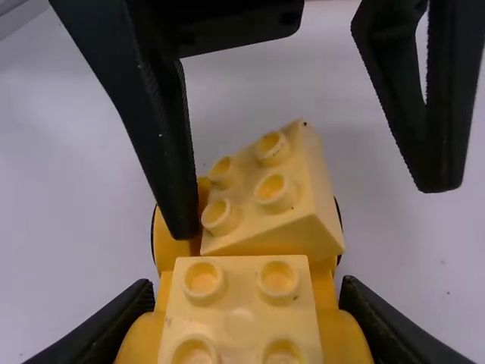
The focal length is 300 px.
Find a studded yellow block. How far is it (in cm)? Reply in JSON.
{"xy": [271, 205], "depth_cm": 6.9}
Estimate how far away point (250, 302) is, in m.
0.06
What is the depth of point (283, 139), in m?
0.08
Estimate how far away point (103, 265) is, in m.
0.12
